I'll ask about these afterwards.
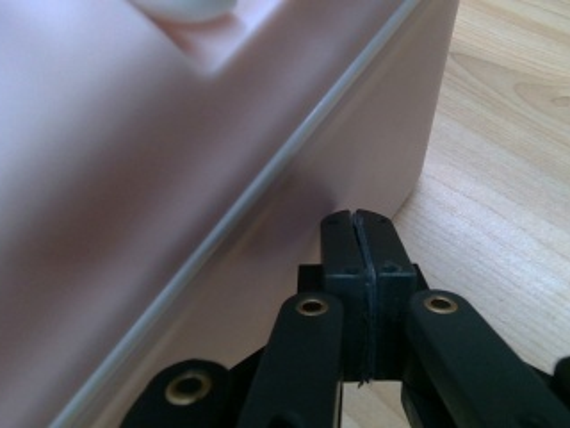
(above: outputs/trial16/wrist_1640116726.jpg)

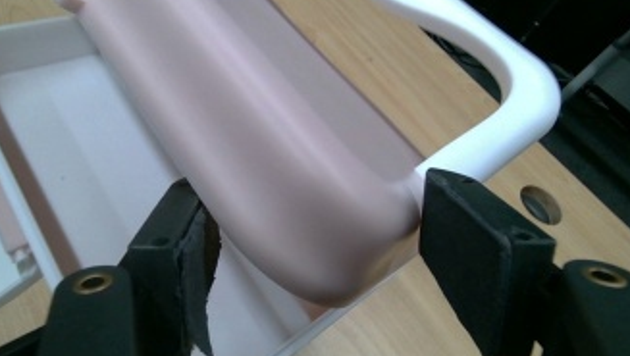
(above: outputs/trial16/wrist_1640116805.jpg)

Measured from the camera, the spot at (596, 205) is 19.4 in away.
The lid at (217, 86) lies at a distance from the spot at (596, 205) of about 20.8 in.
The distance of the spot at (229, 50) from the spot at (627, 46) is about 67.5 in.
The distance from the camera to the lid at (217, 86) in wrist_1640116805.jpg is 3.5 in.
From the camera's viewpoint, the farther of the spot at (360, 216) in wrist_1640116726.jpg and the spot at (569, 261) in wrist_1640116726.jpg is the spot at (569, 261) in wrist_1640116726.jpg.
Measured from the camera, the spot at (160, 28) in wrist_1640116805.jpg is 3.6 in away.
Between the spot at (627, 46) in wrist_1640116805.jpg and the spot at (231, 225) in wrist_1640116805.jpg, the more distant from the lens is the spot at (627, 46) in wrist_1640116805.jpg.
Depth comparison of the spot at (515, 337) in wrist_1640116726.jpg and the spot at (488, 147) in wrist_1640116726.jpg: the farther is the spot at (488, 147) in wrist_1640116726.jpg.
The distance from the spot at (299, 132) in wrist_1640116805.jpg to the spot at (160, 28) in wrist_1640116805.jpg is 1.6 in.
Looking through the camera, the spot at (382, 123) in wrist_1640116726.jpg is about 3.8 in away.
